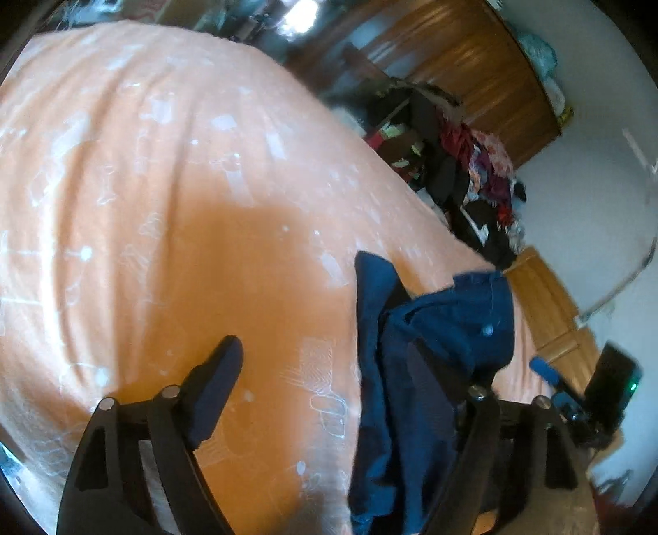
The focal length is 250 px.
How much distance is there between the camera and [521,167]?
1.73m

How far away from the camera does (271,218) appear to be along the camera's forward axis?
182 mm

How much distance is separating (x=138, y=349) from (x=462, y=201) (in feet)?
5.84

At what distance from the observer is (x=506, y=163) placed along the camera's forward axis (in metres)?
1.45

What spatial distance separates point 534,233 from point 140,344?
2.17 meters

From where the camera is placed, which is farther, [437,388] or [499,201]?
[499,201]

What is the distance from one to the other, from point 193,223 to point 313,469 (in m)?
0.14

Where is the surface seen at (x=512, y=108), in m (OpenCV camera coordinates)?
(1.612, -1.424, 1.387)

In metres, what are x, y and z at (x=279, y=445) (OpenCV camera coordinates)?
(-0.021, 0.077, 0.095)

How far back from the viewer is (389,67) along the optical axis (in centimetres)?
142.9

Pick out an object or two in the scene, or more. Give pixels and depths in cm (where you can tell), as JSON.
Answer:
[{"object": "wooden wardrobe", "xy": [473, 62]}, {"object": "dark blue garment", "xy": [436, 329]}, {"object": "orange bedsheet", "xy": [165, 206], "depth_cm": 11.0}]

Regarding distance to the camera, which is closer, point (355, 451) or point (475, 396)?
point (475, 396)

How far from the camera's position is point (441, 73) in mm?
1377

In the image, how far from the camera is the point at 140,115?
0.374ft

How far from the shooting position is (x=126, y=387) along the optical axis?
0.06 m

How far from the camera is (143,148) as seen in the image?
0.11m

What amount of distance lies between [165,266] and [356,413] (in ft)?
0.44

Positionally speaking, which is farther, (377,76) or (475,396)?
(377,76)
